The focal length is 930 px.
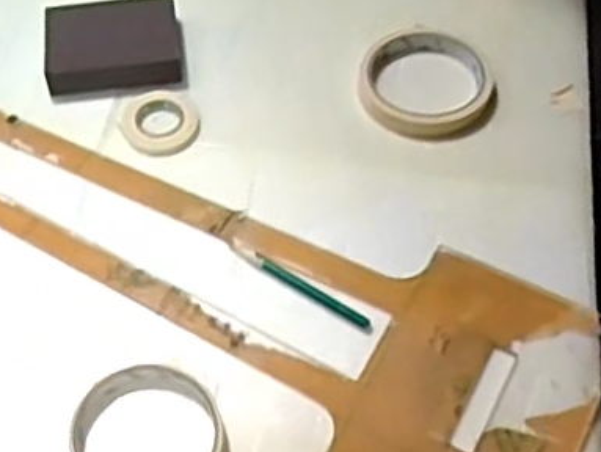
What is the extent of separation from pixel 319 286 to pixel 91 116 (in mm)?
210

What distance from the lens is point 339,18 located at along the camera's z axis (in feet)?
2.360

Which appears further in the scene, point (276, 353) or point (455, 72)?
point (455, 72)

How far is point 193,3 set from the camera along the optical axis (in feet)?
2.370

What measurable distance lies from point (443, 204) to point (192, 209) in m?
0.165

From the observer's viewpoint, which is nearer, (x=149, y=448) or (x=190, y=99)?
(x=149, y=448)

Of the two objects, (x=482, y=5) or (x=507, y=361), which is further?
(x=482, y=5)

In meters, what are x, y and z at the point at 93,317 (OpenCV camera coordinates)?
(-0.128, 0.057, 0.567)

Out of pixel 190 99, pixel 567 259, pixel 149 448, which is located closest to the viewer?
pixel 149 448

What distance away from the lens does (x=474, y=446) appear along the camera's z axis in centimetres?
52.8

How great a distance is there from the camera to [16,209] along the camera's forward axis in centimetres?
60.8

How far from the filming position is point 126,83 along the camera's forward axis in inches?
26.45

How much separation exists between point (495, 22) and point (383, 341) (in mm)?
282

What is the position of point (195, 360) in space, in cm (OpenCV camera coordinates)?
(-6.2, 8.0, 54.9)

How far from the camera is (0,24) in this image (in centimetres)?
69.9

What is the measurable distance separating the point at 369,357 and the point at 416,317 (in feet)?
0.130

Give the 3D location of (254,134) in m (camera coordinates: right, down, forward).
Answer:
(-0.032, -0.064, 0.650)

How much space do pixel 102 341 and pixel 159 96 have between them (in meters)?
0.196

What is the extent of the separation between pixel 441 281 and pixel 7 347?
27.1 centimetres

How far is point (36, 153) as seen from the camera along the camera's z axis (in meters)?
0.632

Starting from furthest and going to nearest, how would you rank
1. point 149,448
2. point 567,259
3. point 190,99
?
point 190,99 > point 567,259 > point 149,448

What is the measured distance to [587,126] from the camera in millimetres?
662

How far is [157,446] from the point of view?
52.4 centimetres
